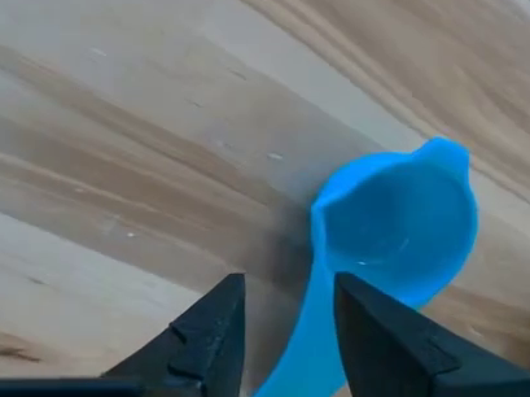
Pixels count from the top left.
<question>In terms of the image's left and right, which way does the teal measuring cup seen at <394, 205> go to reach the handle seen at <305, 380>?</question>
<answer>Left.</answer>
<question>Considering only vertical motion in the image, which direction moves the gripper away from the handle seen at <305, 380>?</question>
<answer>Up.</answer>
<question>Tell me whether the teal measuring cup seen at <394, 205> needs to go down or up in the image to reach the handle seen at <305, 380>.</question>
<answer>Down.</answer>
